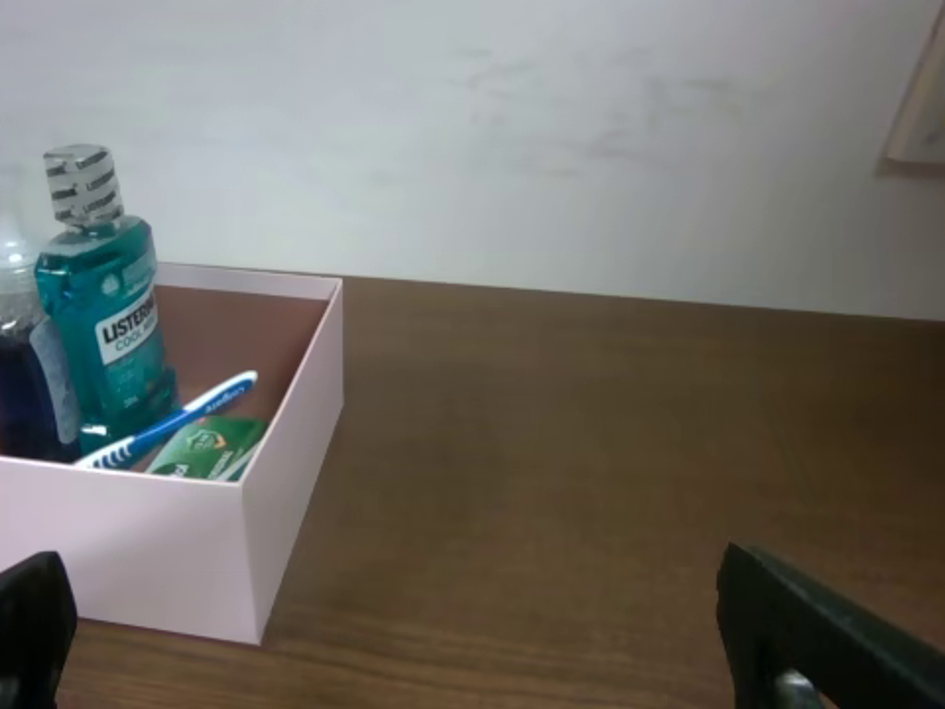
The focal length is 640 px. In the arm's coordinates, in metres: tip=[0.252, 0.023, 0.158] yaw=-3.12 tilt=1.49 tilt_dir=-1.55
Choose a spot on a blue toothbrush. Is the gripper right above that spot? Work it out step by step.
Blue toothbrush: at (119, 455)
Going straight down, the gripper lands: below the image
Gap right in the image ≈ -0.139 m
Gap up in the image ≈ 0.212 m
Image right, in the arm's axes = (cos(yaw), sin(yaw)) = (cos(-3.12), sin(-3.12)) = (-1.000, -0.022)
Image up, in the arm's axes = (-sin(yaw), cos(yaw)) = (0.022, -1.000)
Move = gap right × image right + gap up × image up = -0.139 × (-1.000, -0.022) + 0.212 × (0.022, -1.000) = (0.144, -0.209) m
Goal = tip + move = (0.252, 0.023) + (0.144, -0.209) = (0.396, -0.186) m
Distance to move = √(0.144² + (-0.209)²) = 0.254 m
Lined up (within 0.02 m)? 0.254 ≥ 0.02, so no
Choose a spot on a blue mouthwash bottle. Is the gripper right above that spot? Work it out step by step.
Blue mouthwash bottle: at (97, 262)
Going straight down, the gripper lands: below the image
Gap right in the image ≈ -0.142 m
Gap up in the image ≈ 0.236 m
Image right, in the arm's axes = (cos(yaw), sin(yaw)) = (cos(-3.12), sin(-3.12)) = (-1.000, -0.022)
Image up, in the arm's axes = (-sin(yaw), cos(yaw)) = (0.022, -1.000)
Move = gap right × image right + gap up × image up = -0.142 × (-1.000, -0.022) + 0.236 × (0.022, -1.000) = (0.147, -0.233) m
Goal = tip + move = (0.252, 0.023) + (0.147, -0.233) = (0.399, -0.210) m
Distance to move = √(0.147² + (-0.233)²) = 0.275 m
Lined up (within 0.02 m)? 0.275 ≥ 0.02, so no
